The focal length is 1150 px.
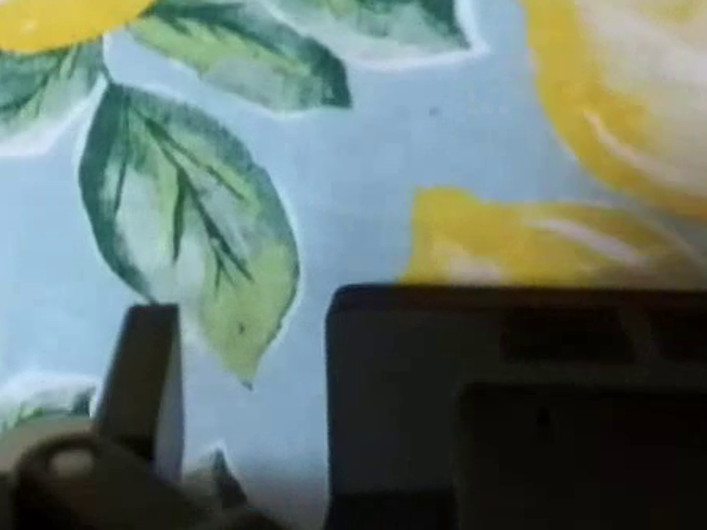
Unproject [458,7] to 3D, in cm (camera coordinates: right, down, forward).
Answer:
(1.7, -4.3, 18.9)

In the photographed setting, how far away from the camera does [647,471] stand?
0.570 feet

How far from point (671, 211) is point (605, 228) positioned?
1.1 centimetres

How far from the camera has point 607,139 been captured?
0.195 metres

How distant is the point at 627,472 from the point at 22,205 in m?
0.115

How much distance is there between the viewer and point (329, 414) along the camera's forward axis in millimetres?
212

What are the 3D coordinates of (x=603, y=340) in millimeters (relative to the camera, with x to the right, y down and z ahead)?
(41, 12, 194)

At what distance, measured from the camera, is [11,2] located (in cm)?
19.6

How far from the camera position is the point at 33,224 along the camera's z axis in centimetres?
21.2

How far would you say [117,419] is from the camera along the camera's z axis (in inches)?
4.95

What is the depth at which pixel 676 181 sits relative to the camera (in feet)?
0.644

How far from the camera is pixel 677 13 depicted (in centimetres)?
18.6

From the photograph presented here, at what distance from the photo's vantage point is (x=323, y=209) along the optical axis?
0.206m

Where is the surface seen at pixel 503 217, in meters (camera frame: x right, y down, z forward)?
(0.026, -0.008, 0.203)

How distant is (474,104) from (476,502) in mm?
66
